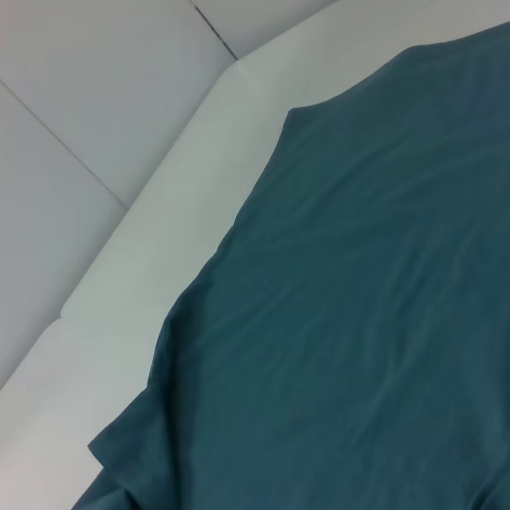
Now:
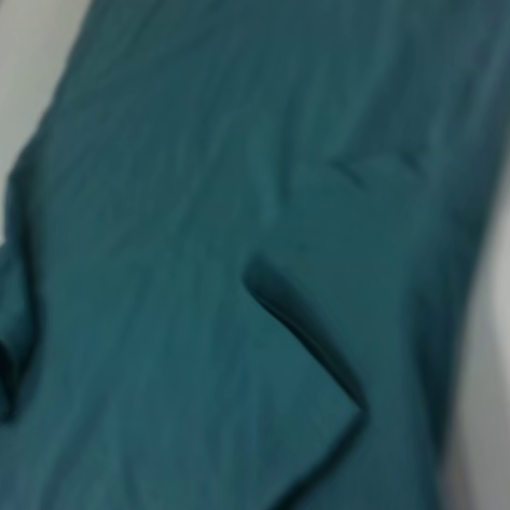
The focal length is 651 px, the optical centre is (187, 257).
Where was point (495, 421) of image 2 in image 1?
out of view
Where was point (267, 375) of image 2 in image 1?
out of view
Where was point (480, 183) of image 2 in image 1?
out of view
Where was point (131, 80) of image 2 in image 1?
[311, 248]
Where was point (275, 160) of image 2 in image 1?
[502, 379]
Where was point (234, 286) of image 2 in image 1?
out of view
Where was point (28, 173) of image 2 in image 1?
[184, 319]
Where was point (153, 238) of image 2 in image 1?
[331, 433]
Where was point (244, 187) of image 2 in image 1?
[457, 402]
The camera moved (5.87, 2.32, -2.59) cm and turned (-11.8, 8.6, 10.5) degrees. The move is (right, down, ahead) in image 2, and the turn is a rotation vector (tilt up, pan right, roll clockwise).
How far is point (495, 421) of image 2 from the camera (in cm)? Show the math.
Same point in image 1: out of view, so can't triangulate
Depth by eye ~ 24.5 cm
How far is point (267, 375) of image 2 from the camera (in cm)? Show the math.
Same point in image 1: out of view, so can't triangulate
Depth by eye ~ 31.8 cm
